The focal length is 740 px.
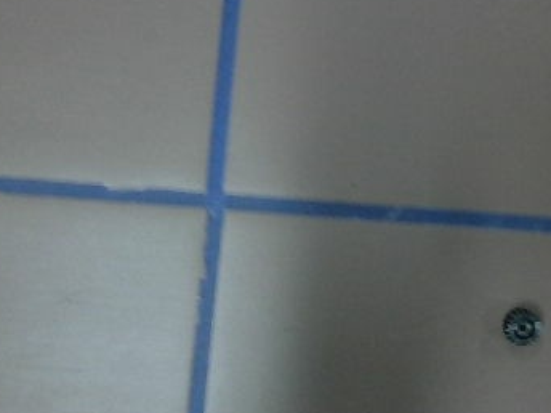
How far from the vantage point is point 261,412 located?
1.440ft

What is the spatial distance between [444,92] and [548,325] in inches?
5.97

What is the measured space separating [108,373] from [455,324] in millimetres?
204

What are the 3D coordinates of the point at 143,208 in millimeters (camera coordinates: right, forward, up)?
(-75, 440, -1)

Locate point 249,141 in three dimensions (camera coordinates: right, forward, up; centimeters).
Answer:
(-1.5, 43.4, 3.7)

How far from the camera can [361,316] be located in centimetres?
43.3

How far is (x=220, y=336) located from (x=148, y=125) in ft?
0.423

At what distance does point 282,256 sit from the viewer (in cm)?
43.5

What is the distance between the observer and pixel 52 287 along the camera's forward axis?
44.5 cm

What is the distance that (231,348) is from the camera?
0.439m

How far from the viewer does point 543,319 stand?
42.5 cm

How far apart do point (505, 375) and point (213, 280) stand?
0.593 ft

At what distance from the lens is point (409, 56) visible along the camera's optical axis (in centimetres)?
42.6

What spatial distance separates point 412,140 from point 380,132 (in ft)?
0.063

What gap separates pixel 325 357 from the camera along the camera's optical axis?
435 millimetres

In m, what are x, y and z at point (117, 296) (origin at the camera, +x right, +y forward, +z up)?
(-0.090, 0.443, -0.052)

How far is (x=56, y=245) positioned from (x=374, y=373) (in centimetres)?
19.8

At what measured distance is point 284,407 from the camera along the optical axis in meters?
0.438
